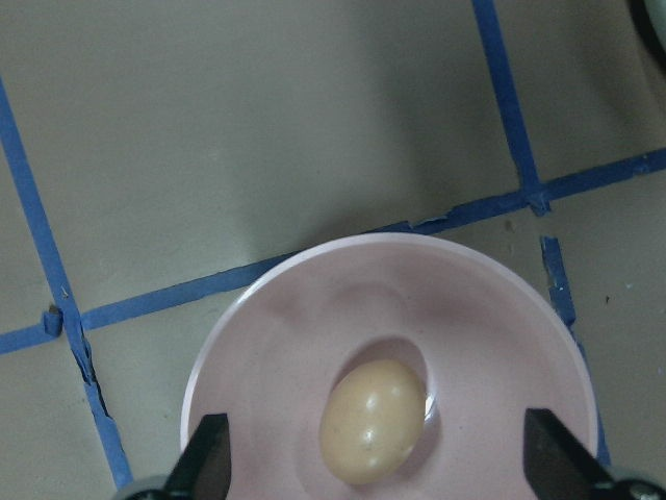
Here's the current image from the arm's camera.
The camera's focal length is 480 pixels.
Q: Does the pink bowl at pixel (427, 302) fall outside a 3.7 centimeters radius around the gripper's fingertips?
A: Yes
Q: Where is the egg vertically in the frame compared to the pink bowl at pixel (427, 302), up or down?
A: Down
